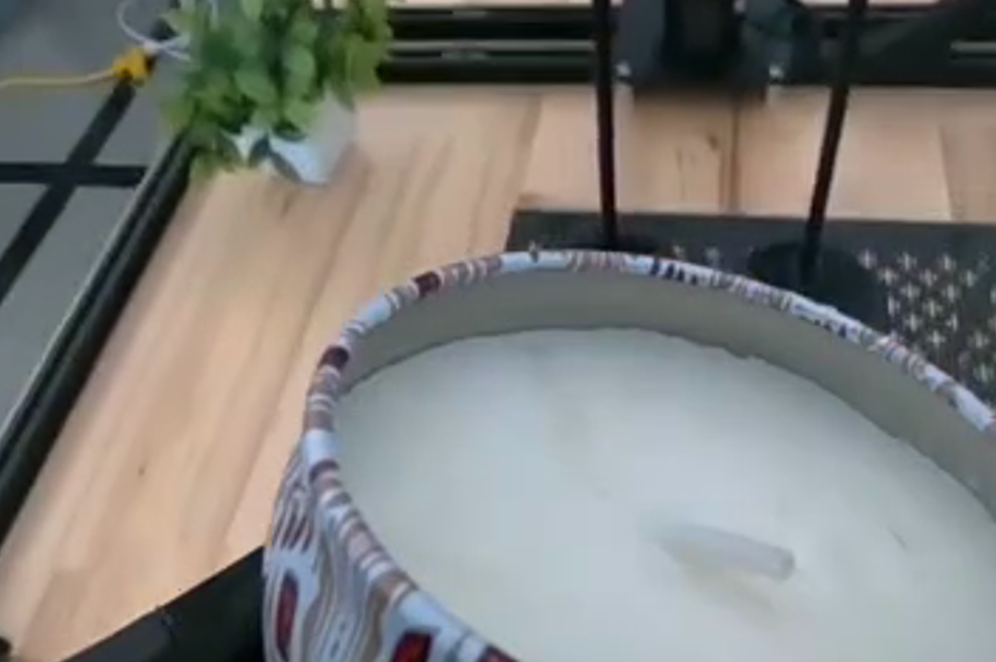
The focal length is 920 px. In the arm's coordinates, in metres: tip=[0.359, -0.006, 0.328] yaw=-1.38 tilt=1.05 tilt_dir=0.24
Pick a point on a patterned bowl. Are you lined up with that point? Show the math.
Patterned bowl: pixel (686, 578)
Where the gripper would land if lowered straight down: (635, 544)
Gap right in the image ~ 0.004 m
Gap up in the image ~ -0.017 m
Image right, in the arm's axes = (cos(yaw), sin(yaw)) = (cos(-1.38), sin(-1.38)) = (0.190, -0.982)
Image up, in the arm's axes = (-sin(yaw), cos(yaw)) = (0.982, 0.190)
Move = gap right * image right + gap up * image up = 0.004 * (0.190, -0.982) + (-0.017) * (0.982, 0.190) = (-0.016, -0.007) m
Goal = tip + move = (0.359, -0.006) + (-0.016, -0.007) = (0.343, -0.013) m
Length of the move = sqrt((-0.016)**2 + (-0.007)**2) = 0.017 m
Lined up (within 0.02 m)? 0.017 < 0.02, so yes
